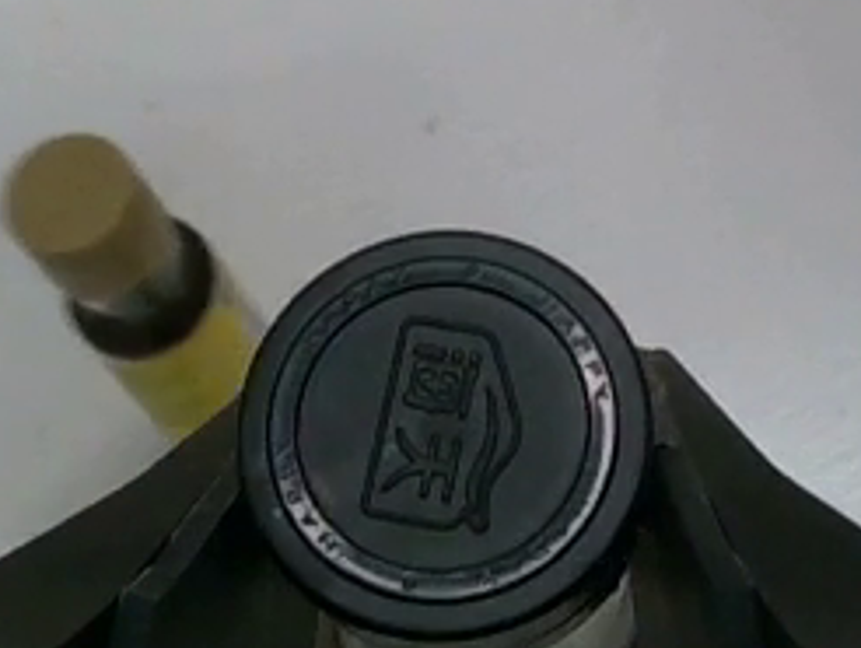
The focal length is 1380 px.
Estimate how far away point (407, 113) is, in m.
0.460
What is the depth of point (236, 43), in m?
0.478
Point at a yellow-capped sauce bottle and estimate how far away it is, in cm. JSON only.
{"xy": [152, 299], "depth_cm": 30.4}
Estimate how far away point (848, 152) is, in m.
0.443
